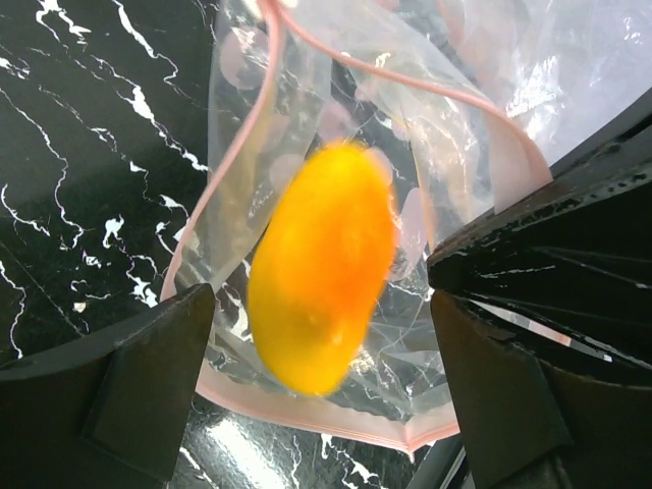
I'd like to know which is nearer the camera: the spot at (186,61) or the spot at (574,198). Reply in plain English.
Between the spot at (186,61) and the spot at (574,198), the lens is nearest to the spot at (574,198).

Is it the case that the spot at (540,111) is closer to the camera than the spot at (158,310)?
No

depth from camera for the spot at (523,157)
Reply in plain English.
The distance from the camera to the spot at (523,157) is 4.1 in.

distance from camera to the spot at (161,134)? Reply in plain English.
Judging by eye, the spot at (161,134) is 11.7 in from the camera.

